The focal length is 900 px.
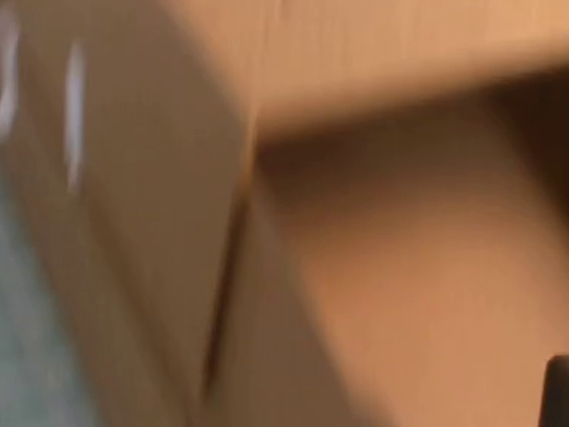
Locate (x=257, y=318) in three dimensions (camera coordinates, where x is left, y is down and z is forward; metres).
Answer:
(0.009, 0.035, 0.302)

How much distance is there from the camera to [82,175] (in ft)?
1.427

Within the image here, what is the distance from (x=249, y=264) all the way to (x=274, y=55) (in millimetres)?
70

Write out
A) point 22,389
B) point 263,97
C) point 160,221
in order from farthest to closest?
point 22,389, point 160,221, point 263,97

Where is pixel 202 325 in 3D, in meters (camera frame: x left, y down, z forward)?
(0.031, 0.042, 0.338)

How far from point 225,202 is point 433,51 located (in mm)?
91

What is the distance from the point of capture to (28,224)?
22.61 inches

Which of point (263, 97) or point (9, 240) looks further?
point (9, 240)

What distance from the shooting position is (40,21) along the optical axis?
0.444 m

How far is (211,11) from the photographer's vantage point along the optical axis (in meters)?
0.312

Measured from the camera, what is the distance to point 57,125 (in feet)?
1.507

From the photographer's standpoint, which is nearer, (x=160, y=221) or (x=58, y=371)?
(x=160, y=221)

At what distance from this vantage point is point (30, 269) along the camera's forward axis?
1.987ft

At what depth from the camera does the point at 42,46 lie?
0.451 metres

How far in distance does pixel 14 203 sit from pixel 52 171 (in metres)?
0.127

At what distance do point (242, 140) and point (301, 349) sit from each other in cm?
6.8

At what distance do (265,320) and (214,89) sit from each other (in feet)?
0.254

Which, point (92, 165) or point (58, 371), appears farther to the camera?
point (58, 371)

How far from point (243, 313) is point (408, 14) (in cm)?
12.5

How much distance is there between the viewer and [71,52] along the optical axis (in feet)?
1.353

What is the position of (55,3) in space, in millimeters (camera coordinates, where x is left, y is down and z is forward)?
(105, -97, 418)

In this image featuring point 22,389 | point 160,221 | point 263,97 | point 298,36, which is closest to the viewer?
point 263,97

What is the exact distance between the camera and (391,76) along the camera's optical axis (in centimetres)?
30.4
